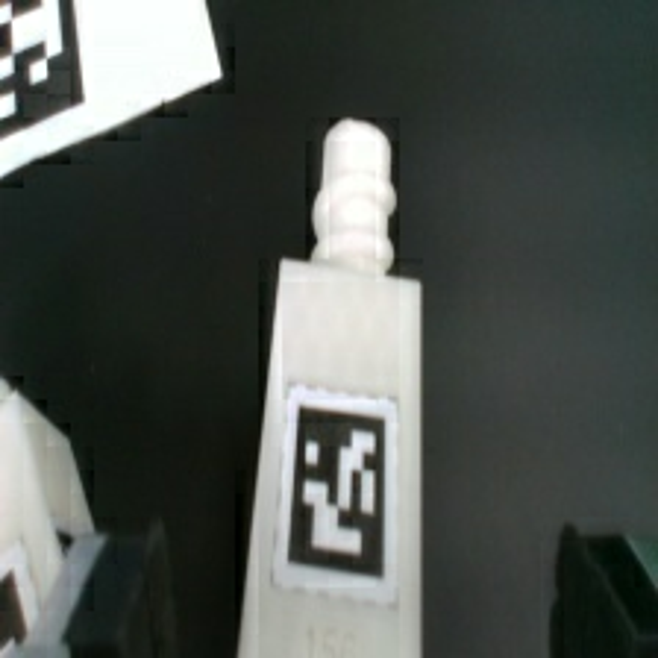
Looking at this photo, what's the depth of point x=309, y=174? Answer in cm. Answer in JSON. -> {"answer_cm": 16.9}
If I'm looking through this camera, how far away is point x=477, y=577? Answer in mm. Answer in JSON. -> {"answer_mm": 130}
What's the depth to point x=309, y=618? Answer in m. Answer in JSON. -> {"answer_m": 0.093}
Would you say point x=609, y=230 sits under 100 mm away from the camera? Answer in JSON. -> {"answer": false}
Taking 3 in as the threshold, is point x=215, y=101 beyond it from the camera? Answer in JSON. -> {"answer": true}
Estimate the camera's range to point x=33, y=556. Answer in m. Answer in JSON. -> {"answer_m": 0.096}
